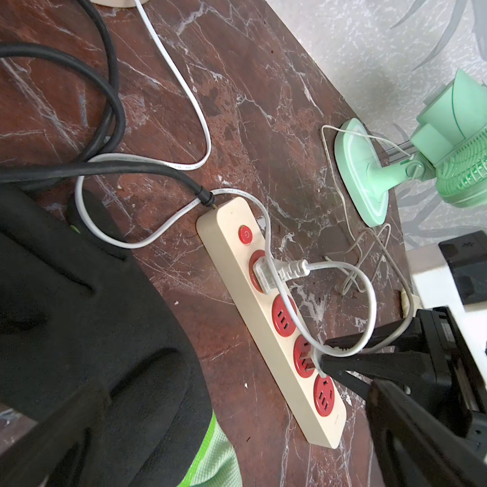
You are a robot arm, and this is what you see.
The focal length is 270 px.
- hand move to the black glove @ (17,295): 108 millimeters to the left, 5 millimeters up and 47 millimeters forward.
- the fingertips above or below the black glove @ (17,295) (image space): Below.
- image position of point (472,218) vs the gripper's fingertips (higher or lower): Higher.
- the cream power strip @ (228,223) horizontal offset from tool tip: 6 millimeters to the left.
